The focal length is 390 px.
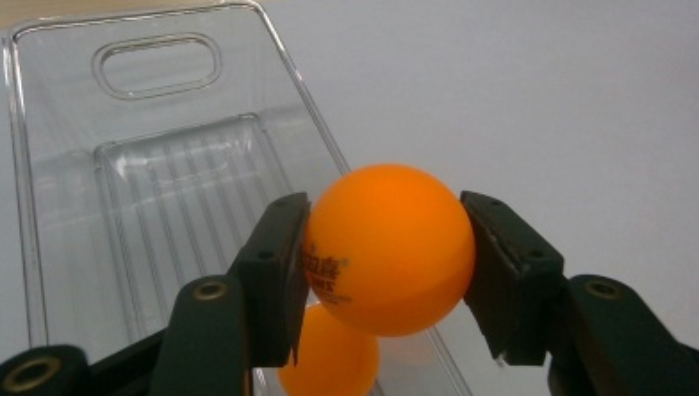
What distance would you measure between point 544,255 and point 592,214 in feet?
0.68

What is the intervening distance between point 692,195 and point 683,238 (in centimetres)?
4.1

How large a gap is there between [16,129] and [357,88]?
18.5 centimetres

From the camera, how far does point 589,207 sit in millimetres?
243

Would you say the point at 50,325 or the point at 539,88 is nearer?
the point at 50,325

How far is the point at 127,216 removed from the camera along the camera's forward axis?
0.19 m

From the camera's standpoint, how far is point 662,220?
0.816 feet

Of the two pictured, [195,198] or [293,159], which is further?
[293,159]

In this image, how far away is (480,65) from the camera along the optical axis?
0.30 meters

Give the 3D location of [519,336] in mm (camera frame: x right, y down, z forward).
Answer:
(31, 25, 71)

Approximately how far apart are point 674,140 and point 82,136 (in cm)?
39.4

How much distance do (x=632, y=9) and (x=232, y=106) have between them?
0.40 m

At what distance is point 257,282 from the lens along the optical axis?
0.07 meters

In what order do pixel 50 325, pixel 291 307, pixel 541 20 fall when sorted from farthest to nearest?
pixel 541 20 → pixel 50 325 → pixel 291 307

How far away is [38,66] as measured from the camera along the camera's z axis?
15.3 cm

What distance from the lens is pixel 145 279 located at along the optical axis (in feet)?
0.57

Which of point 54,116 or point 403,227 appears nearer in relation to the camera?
point 403,227

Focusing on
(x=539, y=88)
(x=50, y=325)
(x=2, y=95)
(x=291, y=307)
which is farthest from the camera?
(x=539, y=88)

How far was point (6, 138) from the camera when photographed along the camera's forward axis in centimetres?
19.6

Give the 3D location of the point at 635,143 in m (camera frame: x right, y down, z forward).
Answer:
(0.209, -0.040, 0.282)

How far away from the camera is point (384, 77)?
0.27 meters

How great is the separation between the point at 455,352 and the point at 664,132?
25.2cm

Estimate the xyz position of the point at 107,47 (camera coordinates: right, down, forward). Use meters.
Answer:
(-0.104, -0.065, 0.164)
